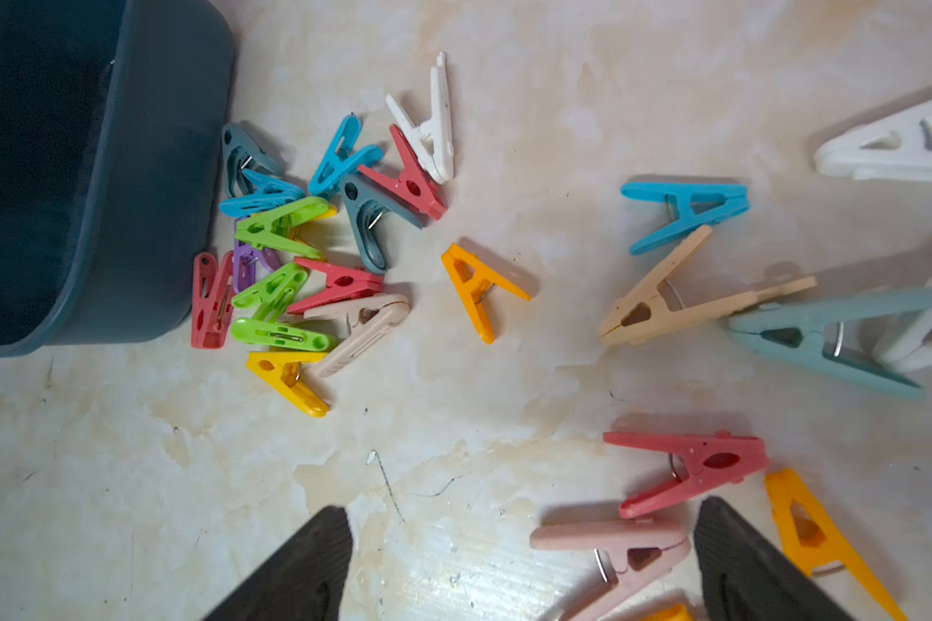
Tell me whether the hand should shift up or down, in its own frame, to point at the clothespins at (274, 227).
Up.
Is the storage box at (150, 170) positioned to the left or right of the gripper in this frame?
Left.
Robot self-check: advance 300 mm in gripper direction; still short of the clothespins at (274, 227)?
Nope.
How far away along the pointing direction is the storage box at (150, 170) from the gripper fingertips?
Approximately 6.5 in.
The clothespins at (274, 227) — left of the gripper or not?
Yep.
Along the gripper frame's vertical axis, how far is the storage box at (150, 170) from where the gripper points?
Up 2.0 in.
